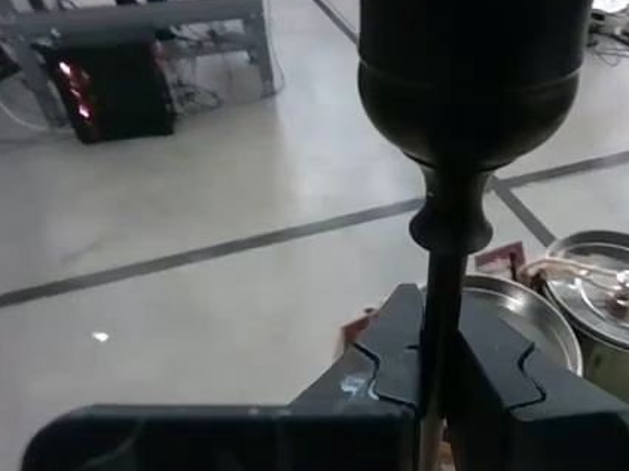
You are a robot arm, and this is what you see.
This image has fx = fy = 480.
Seen from the camera, the spot at pixel (537, 201) lies further off than the spot at pixel (391, 392) by about 2.01 m.
The camera is separated from the spot at pixel (130, 89) by 2.66 m.
The Euclidean distance from the spot at pixel (391, 392) to the spot at pixel (283, 244) measures 2.01 m.
The distance between the lens and the spot at pixel (131, 146) is 2.78 m.
Between the spot at pixel (283, 244) and the spot at pixel (113, 348), the nearer to the camera turns out to be the spot at pixel (113, 348).
The distance of the spot at pixel (327, 88) from the spot at pixel (131, 146) is about 1.34 m.
Straight-line distance, the spot at pixel (130, 89) to the spot at pixel (537, 201): 2.13 m.
